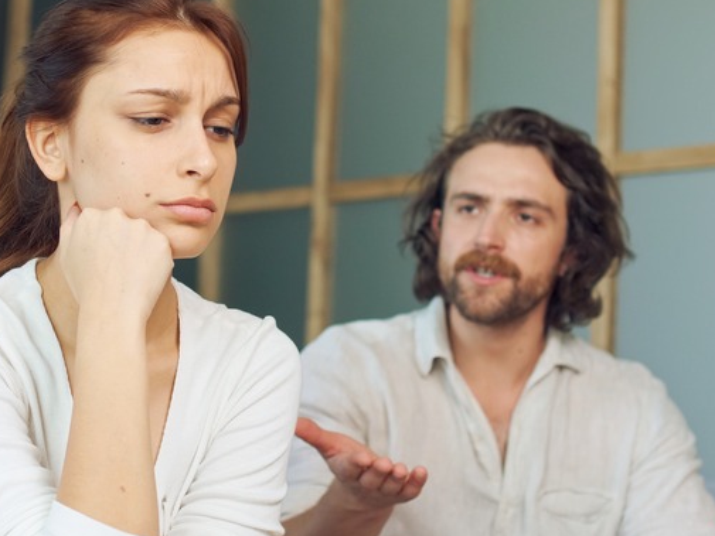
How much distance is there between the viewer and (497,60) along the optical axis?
4.33 m

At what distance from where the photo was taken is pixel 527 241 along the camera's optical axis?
8.13 feet

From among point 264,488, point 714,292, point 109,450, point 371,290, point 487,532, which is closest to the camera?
point 109,450

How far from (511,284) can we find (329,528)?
0.72 meters

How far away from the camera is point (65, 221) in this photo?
1.36 m

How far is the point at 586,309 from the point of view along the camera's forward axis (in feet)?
8.56

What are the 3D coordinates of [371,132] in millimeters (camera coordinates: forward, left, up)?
(4734, -49, 476)

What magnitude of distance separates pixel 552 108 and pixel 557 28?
249mm

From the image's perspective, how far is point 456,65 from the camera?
442cm

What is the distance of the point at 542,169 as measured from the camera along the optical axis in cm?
255

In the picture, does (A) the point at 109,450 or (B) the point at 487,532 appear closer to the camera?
(A) the point at 109,450

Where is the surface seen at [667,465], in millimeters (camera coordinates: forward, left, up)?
(2221, -505, -323)

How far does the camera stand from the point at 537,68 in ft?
13.8

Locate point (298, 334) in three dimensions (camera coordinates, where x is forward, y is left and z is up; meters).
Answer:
(4.94, 0.22, -0.24)

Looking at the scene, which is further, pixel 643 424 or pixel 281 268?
pixel 281 268

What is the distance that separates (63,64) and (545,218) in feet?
4.33

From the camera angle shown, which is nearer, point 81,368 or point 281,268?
point 81,368

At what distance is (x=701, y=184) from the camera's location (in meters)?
3.76

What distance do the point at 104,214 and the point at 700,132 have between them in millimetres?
2782

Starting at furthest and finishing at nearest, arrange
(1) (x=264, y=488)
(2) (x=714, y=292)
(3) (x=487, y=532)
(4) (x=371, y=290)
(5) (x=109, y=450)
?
1. (4) (x=371, y=290)
2. (2) (x=714, y=292)
3. (3) (x=487, y=532)
4. (1) (x=264, y=488)
5. (5) (x=109, y=450)

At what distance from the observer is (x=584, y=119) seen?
160 inches

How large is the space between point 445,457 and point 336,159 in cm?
276

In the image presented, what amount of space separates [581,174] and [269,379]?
1.35 meters
